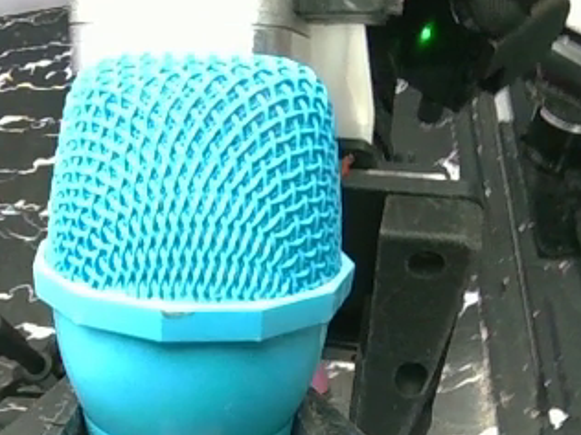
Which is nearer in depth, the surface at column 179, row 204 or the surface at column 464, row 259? the surface at column 179, row 204
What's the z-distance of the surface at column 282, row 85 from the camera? roughly 10.3 centimetres
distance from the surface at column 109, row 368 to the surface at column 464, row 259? roughly 9.1 centimetres
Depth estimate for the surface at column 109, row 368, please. roughly 9.9 centimetres
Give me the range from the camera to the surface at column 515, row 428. roughly 51.7 centimetres
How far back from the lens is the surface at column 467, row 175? roughly 62.7 centimetres
